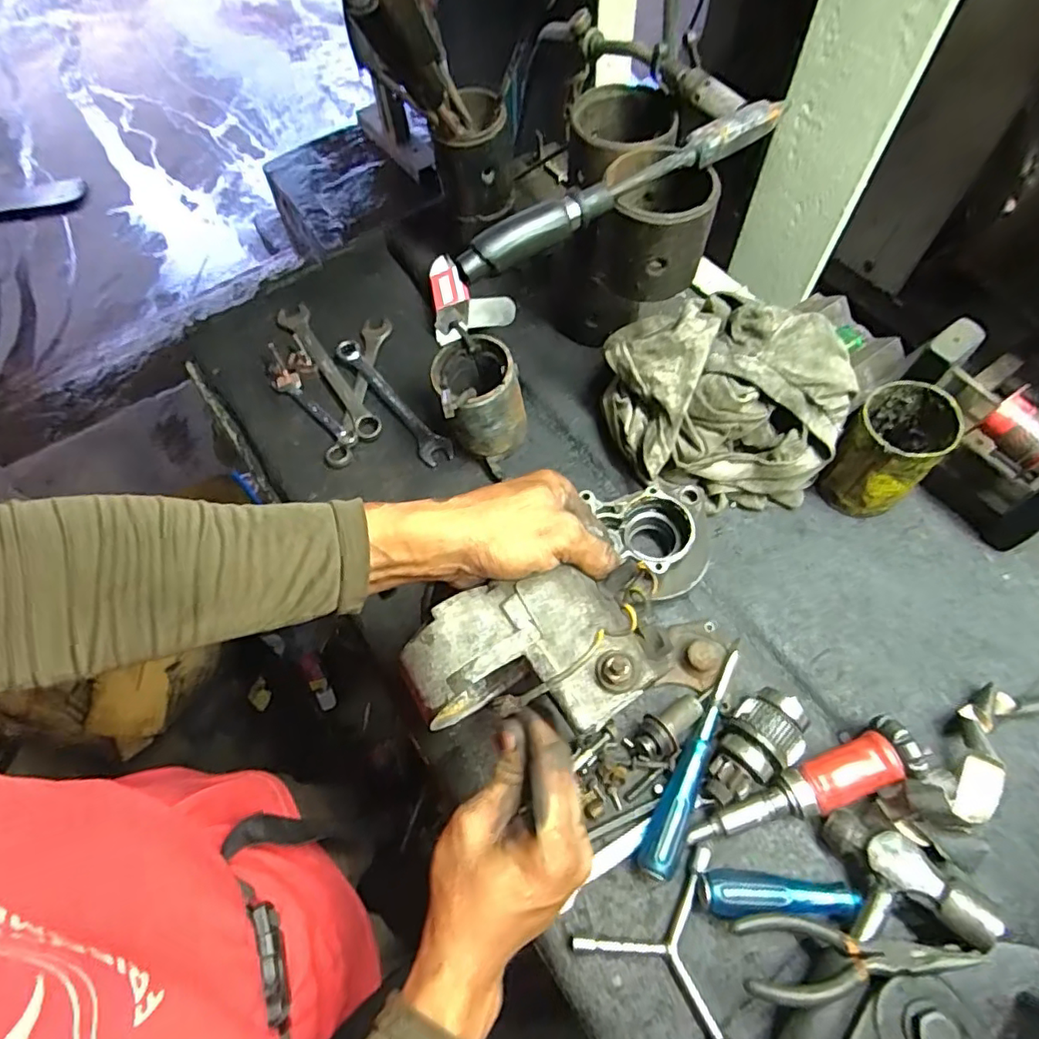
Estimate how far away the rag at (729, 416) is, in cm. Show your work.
Opposite edges: (600, 398), (857, 398)
Physical size parallel to the image plane ≈ 23.3 cm
Apparent size = 857 - 600 = 257 px
Focal length ≈ 590 px
Distance from the camera = focal length × physical size / apparent size = 590 × 23.3 / 257 = 53.5 cm
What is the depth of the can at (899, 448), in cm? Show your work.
Opposite edges: (829, 505), (945, 390)
Physical size parallel to the image plane ≈ 14.5 cm
Apparent size = √((945 - 829)² + (505 - 390)²) = 163 px
Distance from the camera = focal length × physical size / apparent size = 590 × 14.5 / 163 = 52.5 cm
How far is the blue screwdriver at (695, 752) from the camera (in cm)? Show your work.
Opposite edges: (738, 652), (648, 877)
Physical size parallel to the image plane ≈ 18.9 cm
Apparent size = √((738 - 648)² + (877 - 652)²) = 242 px
Distance from the camera = focal length × physical size / apparent size = 590 × 18.9 / 242 = 46.1 cm
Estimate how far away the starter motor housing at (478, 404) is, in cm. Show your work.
Opposite edges: (458, 339), (504, 457)
Physical size parallel to the image plane ≈ 11.9 cm
Apparent size = √((504 - 458)² + (457 - 339)²) = 127 px
Distance from the camera = focal length × physical size / apparent size = 590 × 11.9 / 127 = 55.3 cm
